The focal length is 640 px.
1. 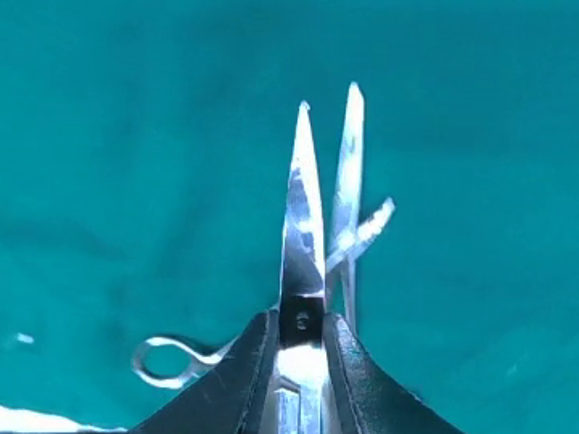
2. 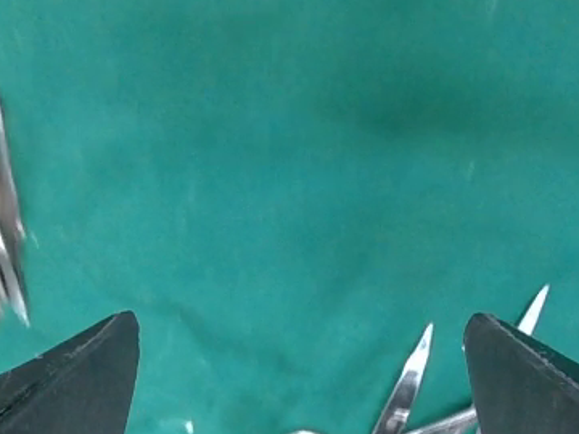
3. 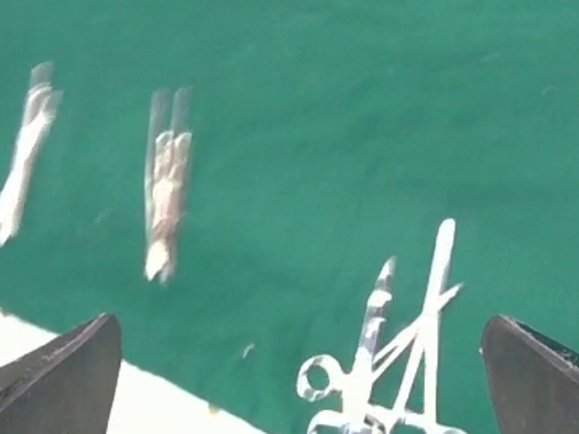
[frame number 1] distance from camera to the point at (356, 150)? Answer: The point at (356, 150) sits about 194 millimetres away.
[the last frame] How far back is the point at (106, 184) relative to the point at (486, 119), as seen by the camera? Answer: The point at (106, 184) sits 121 millimetres further back.
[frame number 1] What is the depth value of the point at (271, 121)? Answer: 192 millimetres.
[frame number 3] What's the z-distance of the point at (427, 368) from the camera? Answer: Close to 393 millimetres.
